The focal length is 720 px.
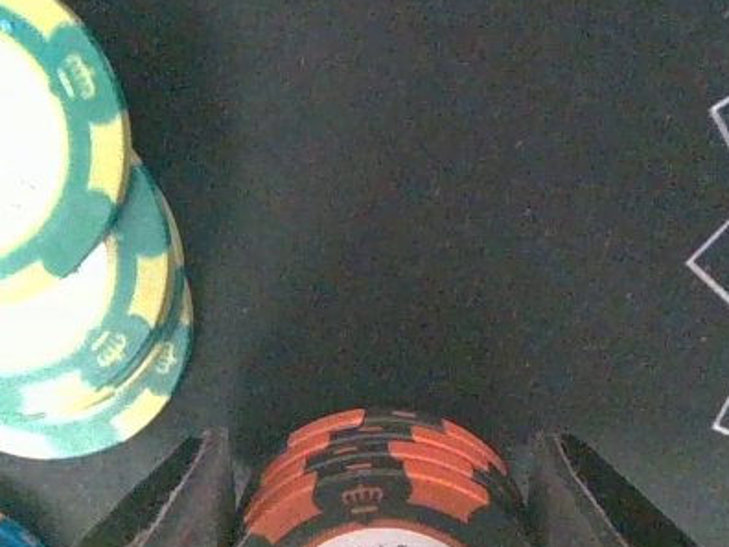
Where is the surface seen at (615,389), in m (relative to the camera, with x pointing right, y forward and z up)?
(0.037, 0.106, -0.017)

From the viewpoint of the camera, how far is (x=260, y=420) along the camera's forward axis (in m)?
0.105

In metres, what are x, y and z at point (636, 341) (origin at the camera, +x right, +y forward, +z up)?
(0.039, 0.104, -0.010)

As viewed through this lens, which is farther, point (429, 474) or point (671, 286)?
point (671, 286)

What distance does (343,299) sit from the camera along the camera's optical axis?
3.98 inches

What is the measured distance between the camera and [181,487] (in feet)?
0.252

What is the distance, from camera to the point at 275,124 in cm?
9.5

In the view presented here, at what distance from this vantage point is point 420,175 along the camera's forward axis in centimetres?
9.7

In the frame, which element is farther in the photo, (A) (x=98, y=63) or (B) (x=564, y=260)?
(B) (x=564, y=260)

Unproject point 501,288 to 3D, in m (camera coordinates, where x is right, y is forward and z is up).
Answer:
(0.019, 0.101, -0.002)

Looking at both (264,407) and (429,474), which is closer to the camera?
(429,474)

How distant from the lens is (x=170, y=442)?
0.106 meters

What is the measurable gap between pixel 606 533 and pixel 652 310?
4.4cm

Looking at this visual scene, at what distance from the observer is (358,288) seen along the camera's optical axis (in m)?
0.101

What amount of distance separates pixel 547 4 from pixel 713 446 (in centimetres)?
6.9

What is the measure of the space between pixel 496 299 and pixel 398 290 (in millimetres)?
14

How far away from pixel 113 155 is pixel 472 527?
5.3 centimetres

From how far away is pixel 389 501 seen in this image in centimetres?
8.2

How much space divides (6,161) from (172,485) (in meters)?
0.039

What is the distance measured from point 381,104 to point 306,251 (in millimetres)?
22

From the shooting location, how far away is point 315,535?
8.2cm
